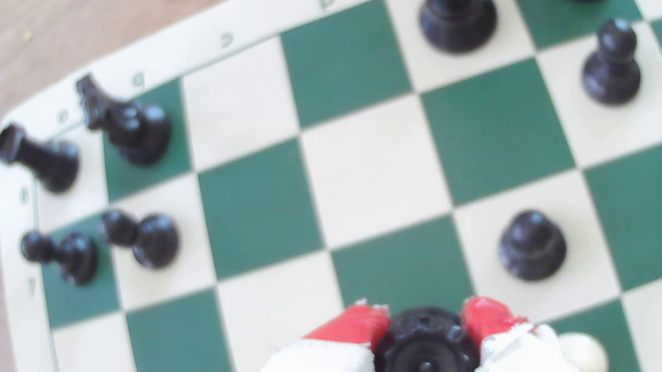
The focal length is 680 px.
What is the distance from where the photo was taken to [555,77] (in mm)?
188

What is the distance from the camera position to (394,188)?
0.194 meters

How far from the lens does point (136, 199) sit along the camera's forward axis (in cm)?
22.3

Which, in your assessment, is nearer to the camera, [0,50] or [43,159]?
[43,159]

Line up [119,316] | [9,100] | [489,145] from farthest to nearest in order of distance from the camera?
[9,100] → [119,316] → [489,145]

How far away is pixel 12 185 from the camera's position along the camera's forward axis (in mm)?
246

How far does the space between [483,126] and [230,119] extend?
82 mm

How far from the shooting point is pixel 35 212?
23.7cm

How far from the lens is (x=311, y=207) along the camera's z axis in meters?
0.201

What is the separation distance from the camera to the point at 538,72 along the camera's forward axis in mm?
190

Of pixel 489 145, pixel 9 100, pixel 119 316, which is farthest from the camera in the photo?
pixel 9 100

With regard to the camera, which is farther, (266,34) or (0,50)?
(0,50)

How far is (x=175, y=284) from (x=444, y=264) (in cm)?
8.6

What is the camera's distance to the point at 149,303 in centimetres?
21.0

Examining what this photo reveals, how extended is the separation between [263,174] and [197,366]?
0.211 feet

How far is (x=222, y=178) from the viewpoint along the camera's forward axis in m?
0.213

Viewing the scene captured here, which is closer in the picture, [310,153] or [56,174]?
[310,153]

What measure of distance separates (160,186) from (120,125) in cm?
2.6

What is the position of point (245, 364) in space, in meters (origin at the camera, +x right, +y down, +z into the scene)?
(-0.027, 0.054, 0.195)

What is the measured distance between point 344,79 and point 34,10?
0.545 feet

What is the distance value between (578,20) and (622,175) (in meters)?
0.051

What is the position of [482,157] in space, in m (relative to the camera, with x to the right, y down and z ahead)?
(0.043, -0.008, 0.189)

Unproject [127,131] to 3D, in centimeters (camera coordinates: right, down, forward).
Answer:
(-6.7, -1.8, 20.9)
